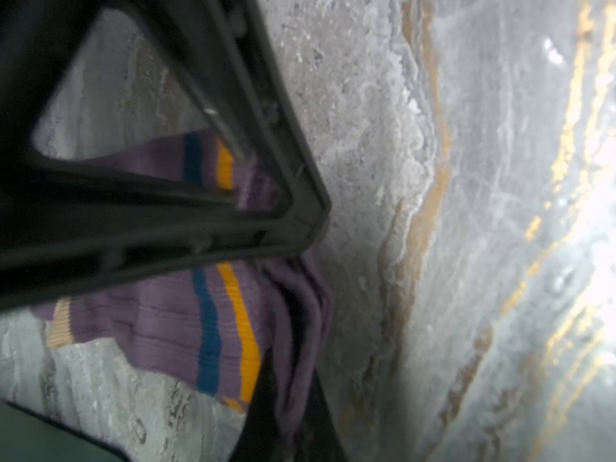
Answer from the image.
Input: How far is the point at (498, 93) from me, looking through this camera? [inches]
Output: about 2.5 inches
Input: I need to know: is the point at (247, 328) nearer the camera than the point at (132, 135) is?
Output: yes
Input: Would you say the point at (487, 413) lies more than 1.7 inches from where the camera is?
Output: yes
Input: I want to know how far the point at (361, 174) is from the camera. [inches]
Output: about 3.2 inches
Input: Which object, the point at (281, 24) or the point at (235, 435), has more distance to the camera?
Output: the point at (235, 435)
Input: Please give distance of the point at (487, 413) from the point at (498, 93). [inches]
Output: about 3.0 inches
